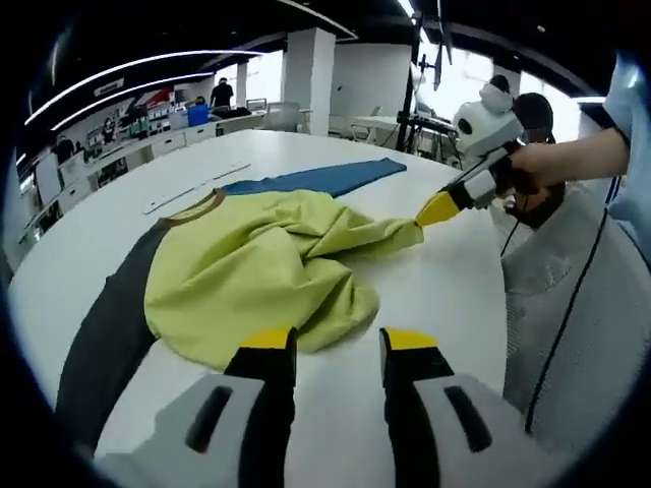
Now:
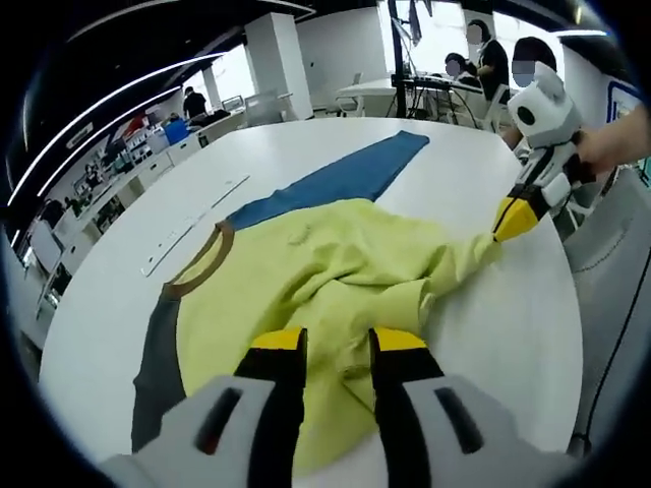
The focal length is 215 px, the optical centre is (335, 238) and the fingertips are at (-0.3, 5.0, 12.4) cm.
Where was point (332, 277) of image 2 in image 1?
[279, 225]
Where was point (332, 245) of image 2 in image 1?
[288, 211]
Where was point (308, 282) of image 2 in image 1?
[263, 227]
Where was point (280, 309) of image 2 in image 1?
[237, 239]
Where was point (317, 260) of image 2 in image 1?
[274, 217]
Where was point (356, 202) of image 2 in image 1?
[319, 194]
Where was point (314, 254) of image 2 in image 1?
[274, 214]
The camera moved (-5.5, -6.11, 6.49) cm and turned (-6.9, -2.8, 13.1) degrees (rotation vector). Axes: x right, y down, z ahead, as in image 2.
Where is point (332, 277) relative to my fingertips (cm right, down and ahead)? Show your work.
Match in image 1: (279, 225)
Lens distortion: small
With the camera's turn undone = (279, 225) rotated by (6.9, 2.8, -13.1) degrees = (285, 211)
Parallax in y = 211 − 277 = -66 px
Pixels from centre = 211 − 238 = -27 px
Depth = (focal length × move down − pixels from centre × move ahead) / parallax = (215 × (-6.11) − (-27) × 6.49) / (-66) = (-1313.65 − (-175.23)) / (-66) = -1138.42 / (-66) = 17.2 cm
Right of the camera = (x − centre x) × depth / focal length = (332 − 335) × 17.2 / 215 = -0.2 cm
Down from the camera = (y − centre y) × depth / focal length = (277 − 238) × 17.2 / 215 = 3.1 cm
Offset = (right, down, depth) − fingertips = (-0.2, 3.1, 17.2) − (-0.3, 5.0, 12.4) = (0.1, -1.9, 4.8) cm
Between the fingers? no
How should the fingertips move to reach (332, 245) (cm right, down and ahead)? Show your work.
Match in image 1: (288, 211)
Lens distortion: small
With the camera's turn undone = (288, 211) rotated by (6.9, 2.8, -13.1) degrees = (290, 195)
Parallax in y = 195 − 245 = -50 px
Pixels from centre = 195 − 238 = -43 px
Depth = (focal length × move down − pixels from centre × move ahead) / parallax = (215 × (-6.11) − (-43) × 6.49) / (-50) = (-1313.65 − (-279.07)) / (-50) = -1034.58 / (-50) = 20.7 cm
Right of the camera = (x − centre x) × depth / focal length = (332 − 335) × 20.7 / 215 = -0.3 cm
Down from the camera = (y − centre y) × depth / focal length = (245 − 238) × 20.7 / 215 = 0.7 cm
Offset = (right, down, depth) − fingertips = (-0.3, 0.7, 20.7) − (-0.3, 5.0, 12.4) = (0.0, -4.3, 8.3) cm
Between the fingers? no
